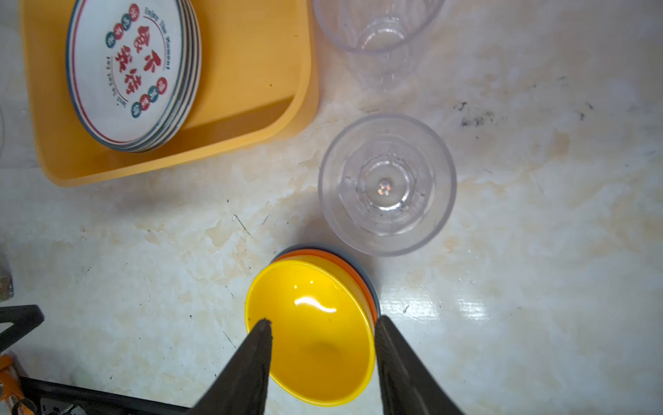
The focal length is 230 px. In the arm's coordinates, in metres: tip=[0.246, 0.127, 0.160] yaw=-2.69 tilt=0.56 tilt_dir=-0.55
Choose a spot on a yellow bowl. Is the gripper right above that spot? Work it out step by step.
Yellow bowl: at (300, 294)
Spot straight below the gripper: (366, 249)
Error right in the image ≈ -0.048 m
Error up in the image ≈ -0.027 m
Image right, in the arm's axes = (cos(yaw), sin(yaw)) = (cos(-2.69), sin(-2.69)) = (-0.900, -0.436)
Image up, in the arm's axes = (-sin(yaw), cos(yaw)) = (0.436, -0.900)
Move = error right · image right + error up · image up = -0.048 · (-0.900, -0.436) + (-0.027) · (0.436, -0.900) = (0.031, 0.045) m
Target = tip + move = (0.246, 0.127) + (0.031, 0.045) = (0.277, 0.172) m
Distance to move = √(0.031² + 0.045²) = 0.055 m
Lined up (within 0.02 m)? 0.055 ≥ 0.02, so no
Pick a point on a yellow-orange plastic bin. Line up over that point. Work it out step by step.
Yellow-orange plastic bin: at (256, 98)
Spot straight below the gripper: (366, 249)
Error right in the image ≈ -0.122 m
Error up in the image ≈ 0.154 m
Image right, in the arm's axes = (cos(yaw), sin(yaw)) = (cos(-2.69), sin(-2.69)) = (-0.900, -0.436)
Image up, in the arm's axes = (-sin(yaw), cos(yaw)) = (0.436, -0.900)
Move = error right · image right + error up · image up = -0.122 · (-0.900, -0.436) + 0.154 · (0.436, -0.900) = (0.177, -0.085) m
Target = tip + move = (0.246, 0.127) + (0.177, -0.085) = (0.423, 0.042) m
Distance to move = √(0.177² + (-0.085)²) = 0.196 m
Lined up before moving (within 0.02 m)? 0.196 ≥ 0.02, so no
